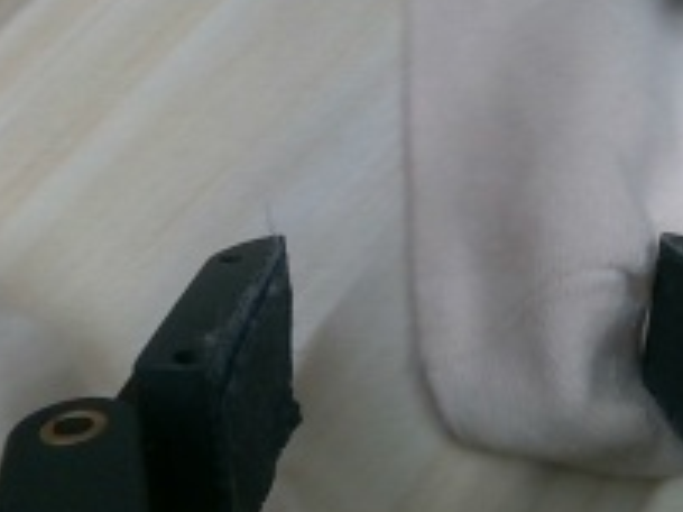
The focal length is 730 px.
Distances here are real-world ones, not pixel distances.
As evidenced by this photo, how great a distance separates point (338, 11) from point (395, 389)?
0.07 metres

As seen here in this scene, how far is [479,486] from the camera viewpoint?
0.347 ft

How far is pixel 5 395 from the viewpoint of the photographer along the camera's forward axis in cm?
10.3

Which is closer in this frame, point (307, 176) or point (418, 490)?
point (418, 490)

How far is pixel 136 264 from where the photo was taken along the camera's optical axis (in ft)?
0.41

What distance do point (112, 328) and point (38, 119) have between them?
0.146 ft

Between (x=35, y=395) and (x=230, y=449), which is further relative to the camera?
(x=35, y=395)

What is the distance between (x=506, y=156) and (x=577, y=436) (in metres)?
0.05

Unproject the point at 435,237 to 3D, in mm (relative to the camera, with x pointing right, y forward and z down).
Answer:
(16, 120, -3)

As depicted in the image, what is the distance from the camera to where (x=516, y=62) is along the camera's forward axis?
129 millimetres

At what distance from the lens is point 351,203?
125mm

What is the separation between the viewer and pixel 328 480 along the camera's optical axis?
0.359 feet

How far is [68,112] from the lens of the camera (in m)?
0.14

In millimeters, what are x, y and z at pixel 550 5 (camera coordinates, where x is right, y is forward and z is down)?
(39, 133, -47)

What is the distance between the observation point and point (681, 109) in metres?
0.12

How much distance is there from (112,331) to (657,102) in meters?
0.10

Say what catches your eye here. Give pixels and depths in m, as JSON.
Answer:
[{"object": "pale cream fabric sock", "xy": [570, 180], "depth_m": 0.108}]

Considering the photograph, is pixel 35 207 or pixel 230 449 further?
pixel 35 207
